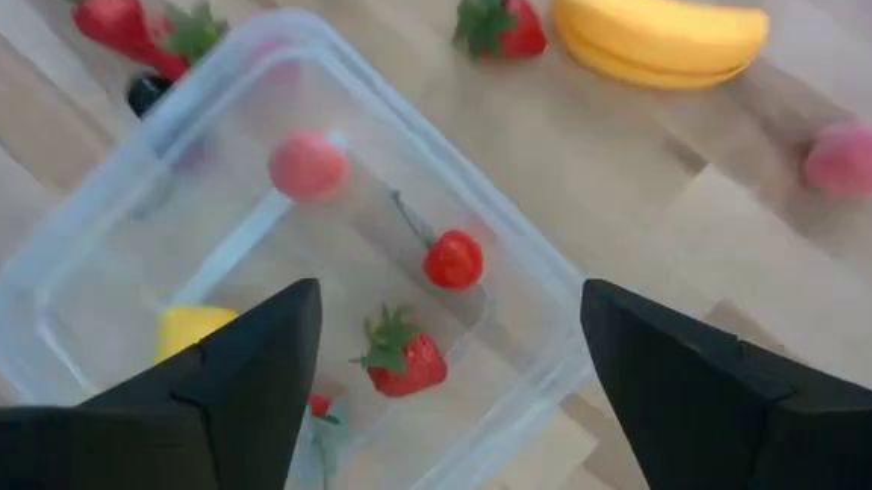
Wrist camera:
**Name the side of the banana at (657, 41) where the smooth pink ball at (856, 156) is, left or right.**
right

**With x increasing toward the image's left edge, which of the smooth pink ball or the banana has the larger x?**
the banana

